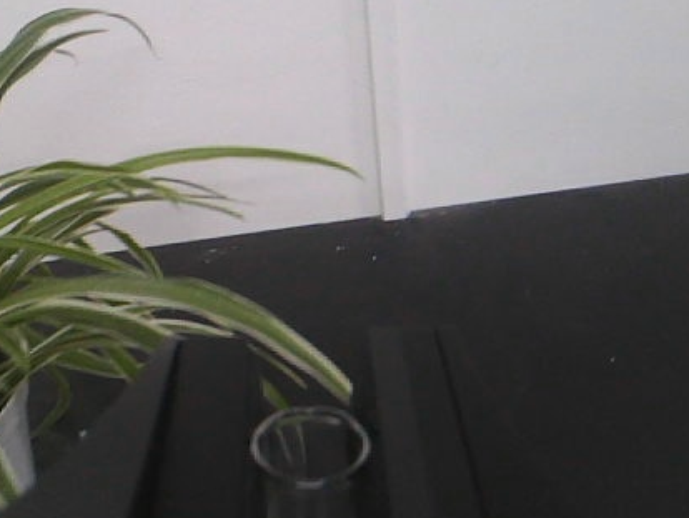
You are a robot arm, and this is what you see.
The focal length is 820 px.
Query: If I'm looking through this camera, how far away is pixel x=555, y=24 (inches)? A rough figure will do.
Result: Estimated at 31 inches.
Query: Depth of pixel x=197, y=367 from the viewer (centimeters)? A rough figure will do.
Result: Close to 11 centimeters.
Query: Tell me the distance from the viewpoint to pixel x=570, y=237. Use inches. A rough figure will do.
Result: Depth: 31 inches.
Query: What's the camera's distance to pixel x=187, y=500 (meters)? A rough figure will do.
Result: About 0.09 meters from the camera.
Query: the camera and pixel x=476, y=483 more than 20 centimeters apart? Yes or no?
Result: No.
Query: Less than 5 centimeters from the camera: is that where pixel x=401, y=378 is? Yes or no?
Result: No.
